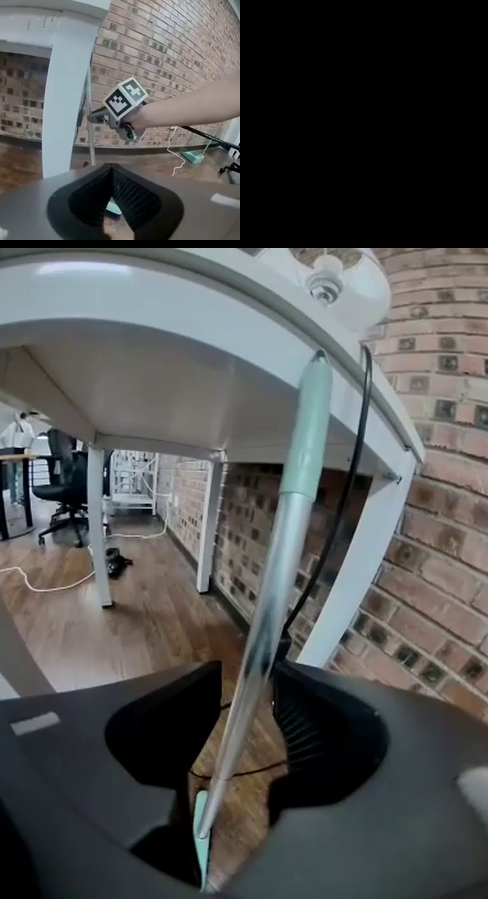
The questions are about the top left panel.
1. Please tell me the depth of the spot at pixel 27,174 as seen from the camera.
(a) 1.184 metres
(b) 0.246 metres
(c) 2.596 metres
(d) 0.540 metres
d
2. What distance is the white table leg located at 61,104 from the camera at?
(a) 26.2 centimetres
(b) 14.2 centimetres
b
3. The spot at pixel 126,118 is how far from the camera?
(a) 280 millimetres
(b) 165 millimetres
a
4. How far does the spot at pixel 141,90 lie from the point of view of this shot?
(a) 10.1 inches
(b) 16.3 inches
a
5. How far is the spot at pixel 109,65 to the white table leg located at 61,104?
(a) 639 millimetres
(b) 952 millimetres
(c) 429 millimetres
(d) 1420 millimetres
a
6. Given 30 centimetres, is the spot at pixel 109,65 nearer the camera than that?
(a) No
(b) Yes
a
